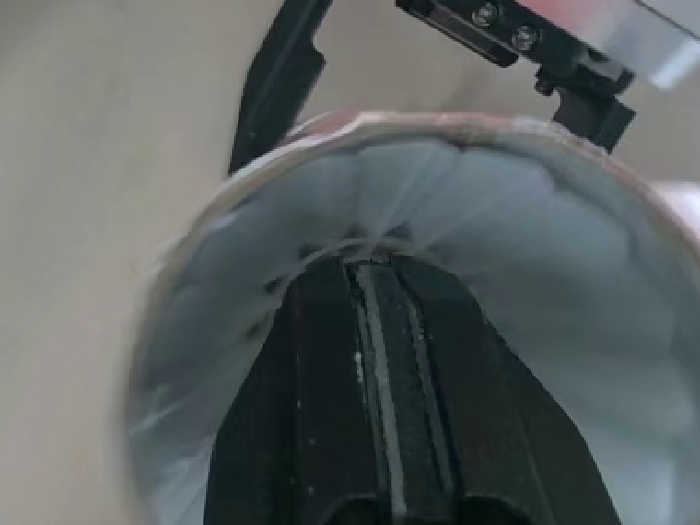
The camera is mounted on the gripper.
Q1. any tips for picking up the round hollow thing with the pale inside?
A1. grip it gently by the rim

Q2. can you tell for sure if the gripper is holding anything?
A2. no, the finger tips aren't clear enough to tell

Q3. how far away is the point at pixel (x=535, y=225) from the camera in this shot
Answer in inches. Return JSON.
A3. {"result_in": 3.6}

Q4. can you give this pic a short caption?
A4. black gripper over a round, pale-lined opening

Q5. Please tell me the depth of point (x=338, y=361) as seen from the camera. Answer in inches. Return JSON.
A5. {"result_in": 2.7}

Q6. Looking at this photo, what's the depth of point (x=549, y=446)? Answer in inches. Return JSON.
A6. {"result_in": 2.6}

